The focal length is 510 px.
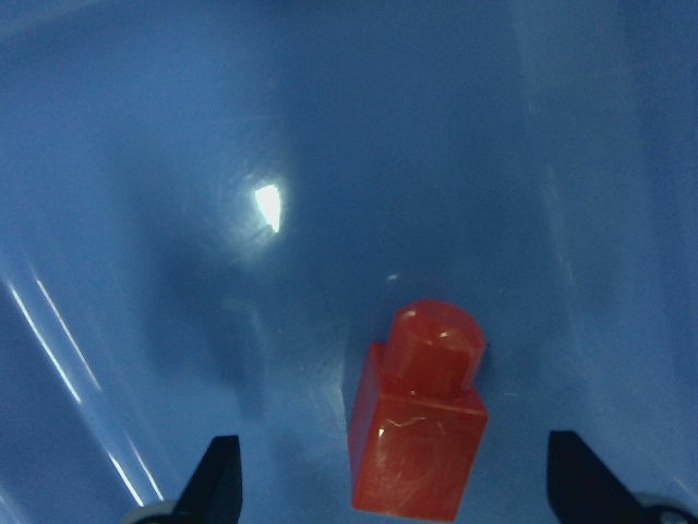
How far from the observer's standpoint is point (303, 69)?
135mm

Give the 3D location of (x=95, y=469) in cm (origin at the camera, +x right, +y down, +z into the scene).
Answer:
(-8.2, 6.6, 16.1)

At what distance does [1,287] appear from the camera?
0.146m

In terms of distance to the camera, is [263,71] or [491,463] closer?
[263,71]

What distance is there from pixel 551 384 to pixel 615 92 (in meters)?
0.092

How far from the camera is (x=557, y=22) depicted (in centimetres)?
13.4

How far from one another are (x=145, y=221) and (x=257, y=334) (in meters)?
0.047

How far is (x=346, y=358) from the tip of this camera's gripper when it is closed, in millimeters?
31

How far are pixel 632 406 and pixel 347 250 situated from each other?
112 mm

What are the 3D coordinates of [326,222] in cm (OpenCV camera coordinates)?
(-0.7, -1.2, 14.8)

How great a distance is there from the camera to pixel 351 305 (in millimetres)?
156

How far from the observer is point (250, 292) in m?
0.153

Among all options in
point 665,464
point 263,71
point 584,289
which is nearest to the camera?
point 263,71

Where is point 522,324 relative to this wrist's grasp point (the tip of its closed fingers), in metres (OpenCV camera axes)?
(0.042, -0.038, 0.001)

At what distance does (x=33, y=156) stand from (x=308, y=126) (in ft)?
0.246

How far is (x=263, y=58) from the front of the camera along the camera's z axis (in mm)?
133

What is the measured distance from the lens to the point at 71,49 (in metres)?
0.130

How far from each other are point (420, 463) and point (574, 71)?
0.115 m

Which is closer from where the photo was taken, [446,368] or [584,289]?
[446,368]

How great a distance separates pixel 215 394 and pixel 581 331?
0.392 feet

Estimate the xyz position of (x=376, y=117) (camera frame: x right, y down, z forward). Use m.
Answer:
(0.007, -0.040, 0.139)

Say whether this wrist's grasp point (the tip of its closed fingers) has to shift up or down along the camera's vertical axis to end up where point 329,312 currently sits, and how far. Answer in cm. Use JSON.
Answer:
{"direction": "up", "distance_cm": 4.2}

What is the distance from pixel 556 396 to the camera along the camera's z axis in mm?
170

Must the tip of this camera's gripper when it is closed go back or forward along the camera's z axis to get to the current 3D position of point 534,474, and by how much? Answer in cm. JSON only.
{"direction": "forward", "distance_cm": 1.9}

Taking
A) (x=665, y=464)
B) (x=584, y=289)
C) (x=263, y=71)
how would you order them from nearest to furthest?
1. (x=263, y=71)
2. (x=584, y=289)
3. (x=665, y=464)

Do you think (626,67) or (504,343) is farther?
(504,343)

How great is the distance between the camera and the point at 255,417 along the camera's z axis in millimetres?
166
